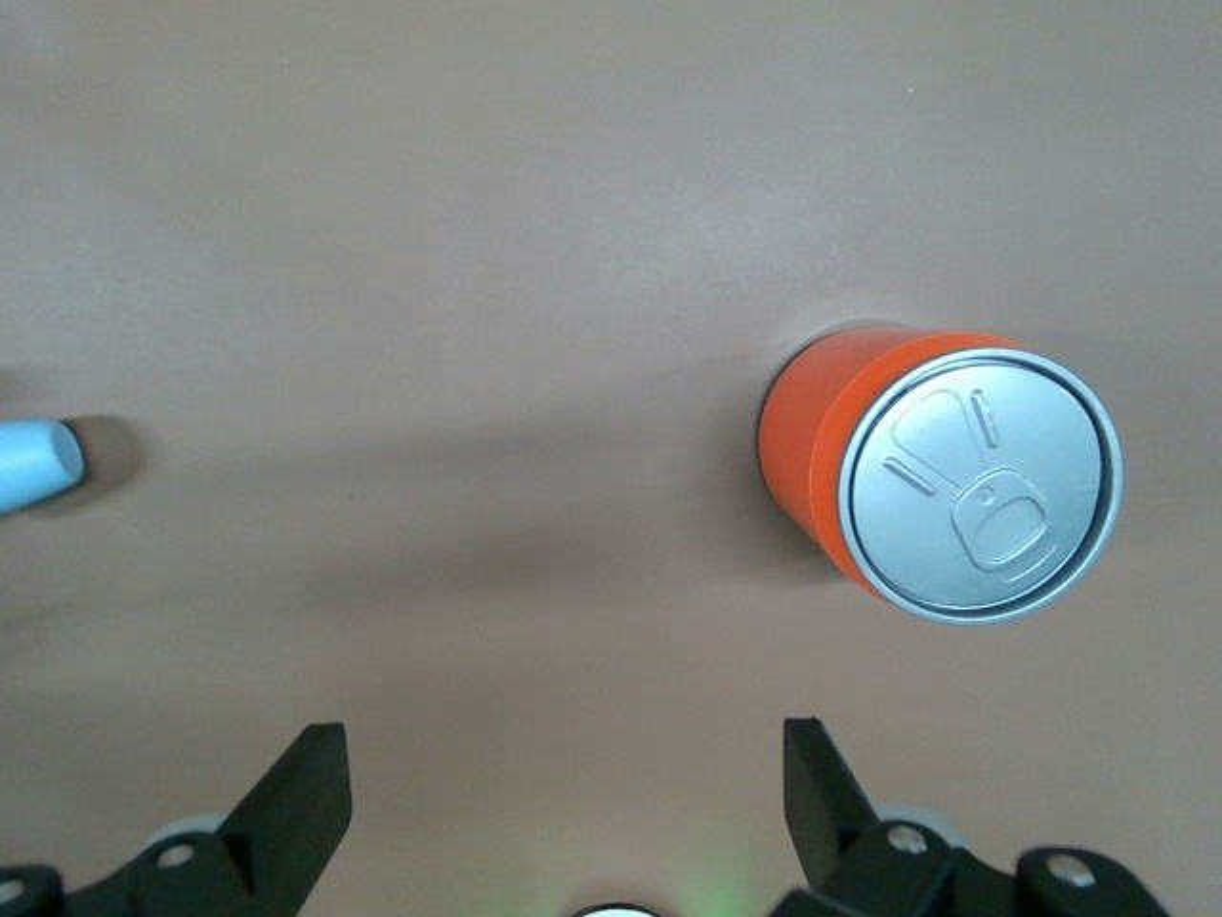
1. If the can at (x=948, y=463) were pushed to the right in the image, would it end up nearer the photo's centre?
no
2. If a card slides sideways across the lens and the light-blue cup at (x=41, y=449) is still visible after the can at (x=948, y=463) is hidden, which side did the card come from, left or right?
right
